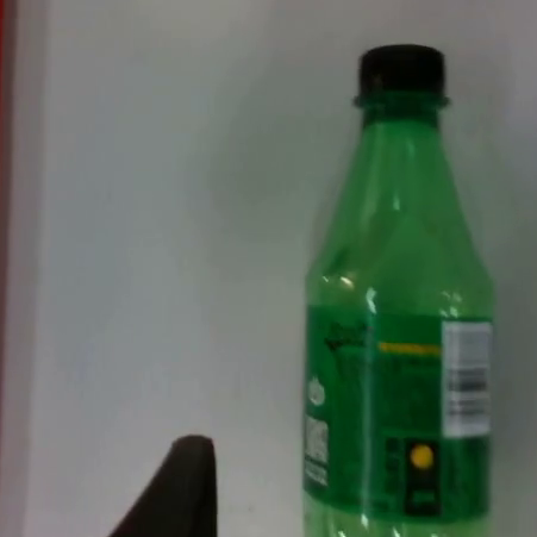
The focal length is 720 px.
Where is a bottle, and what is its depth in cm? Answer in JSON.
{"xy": [399, 289], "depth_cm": 22.1}
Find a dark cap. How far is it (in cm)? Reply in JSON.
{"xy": [397, 67], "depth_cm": 24.4}
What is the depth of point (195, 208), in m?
0.282
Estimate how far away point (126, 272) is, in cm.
28.3
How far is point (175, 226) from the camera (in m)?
0.282
